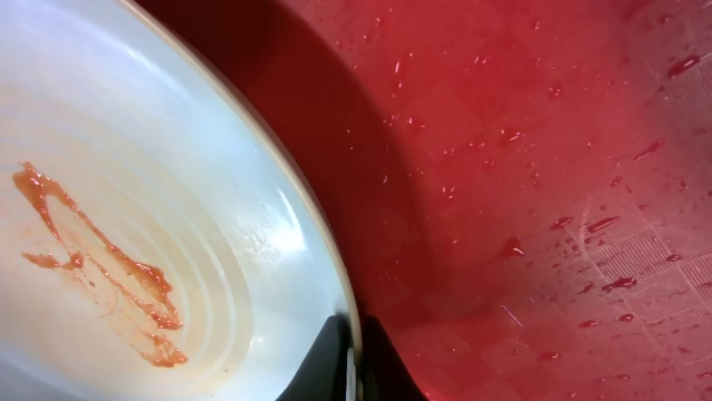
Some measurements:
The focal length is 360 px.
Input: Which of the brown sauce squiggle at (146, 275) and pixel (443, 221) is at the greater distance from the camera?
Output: It's the brown sauce squiggle at (146, 275).
